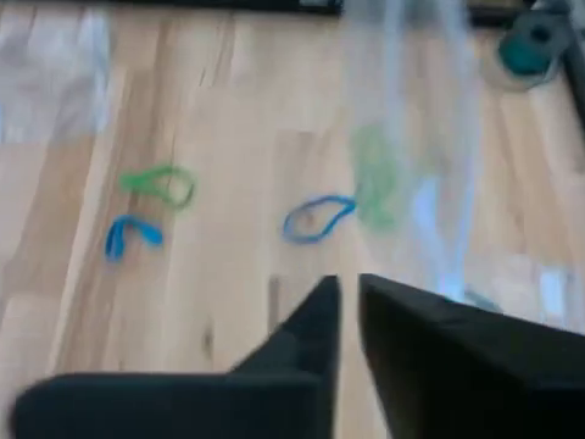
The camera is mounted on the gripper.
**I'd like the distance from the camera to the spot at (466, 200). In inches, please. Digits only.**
15.7

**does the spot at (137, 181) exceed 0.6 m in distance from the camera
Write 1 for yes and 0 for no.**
0

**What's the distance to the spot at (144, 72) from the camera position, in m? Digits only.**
0.439

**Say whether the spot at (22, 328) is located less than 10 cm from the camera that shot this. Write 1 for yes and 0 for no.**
0

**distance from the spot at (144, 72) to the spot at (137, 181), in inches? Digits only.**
5.2

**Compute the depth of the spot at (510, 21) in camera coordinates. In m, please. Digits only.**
0.484

